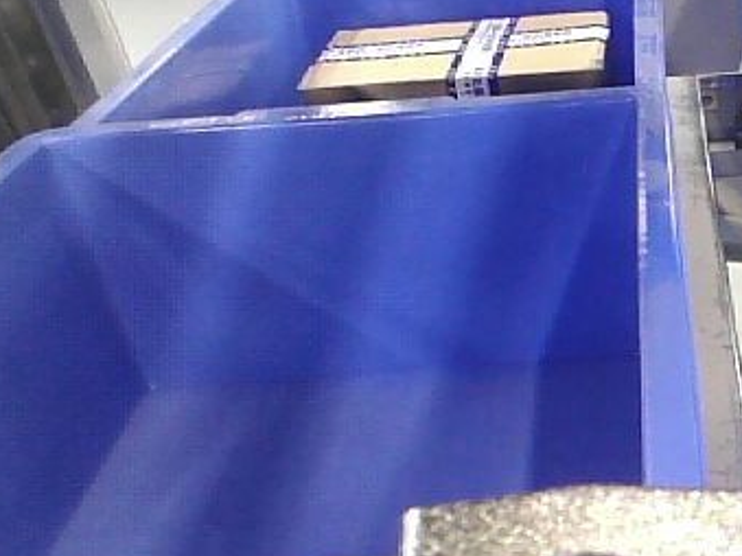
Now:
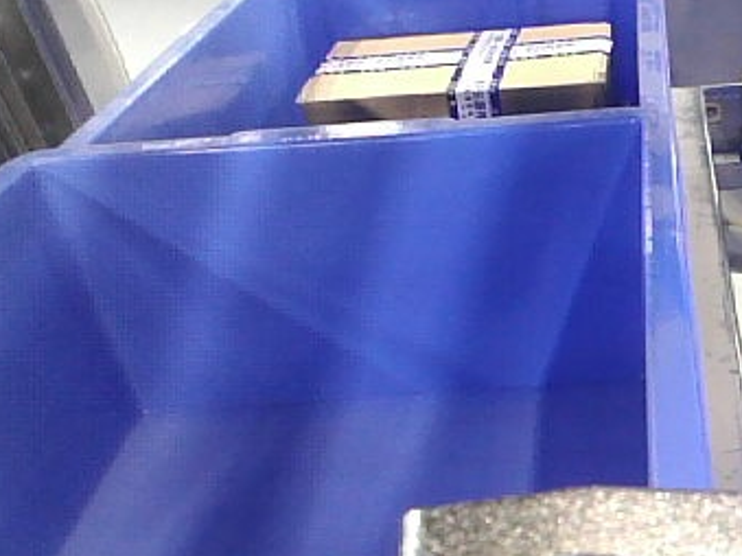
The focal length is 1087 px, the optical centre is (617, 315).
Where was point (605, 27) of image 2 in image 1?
[601, 15]
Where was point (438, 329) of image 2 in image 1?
[438, 306]
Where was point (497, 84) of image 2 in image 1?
[496, 70]
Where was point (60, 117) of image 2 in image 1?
[66, 101]
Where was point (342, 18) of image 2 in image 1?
[343, 7]
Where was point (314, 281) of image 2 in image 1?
[316, 258]
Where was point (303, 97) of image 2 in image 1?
[304, 84]
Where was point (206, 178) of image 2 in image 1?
[211, 156]
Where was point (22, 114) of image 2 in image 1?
[29, 100]
